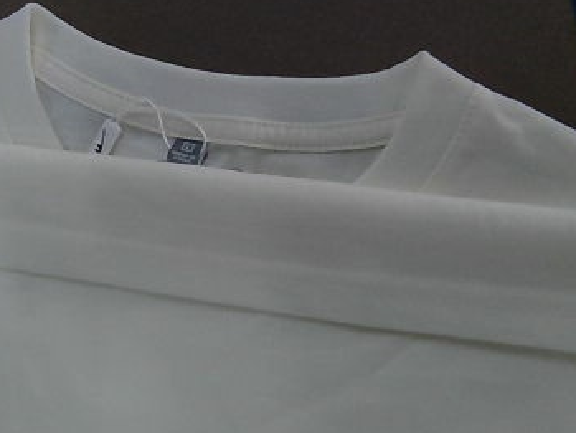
In camera coordinates, pixel column 288, row 309 has a depth of 29.6 centimeters.
Pixel column 187, row 20 lies at roughly 31.5 centimeters from the camera.
The camera sees pixel column 162, row 68 at a depth of 31.6 centimeters.
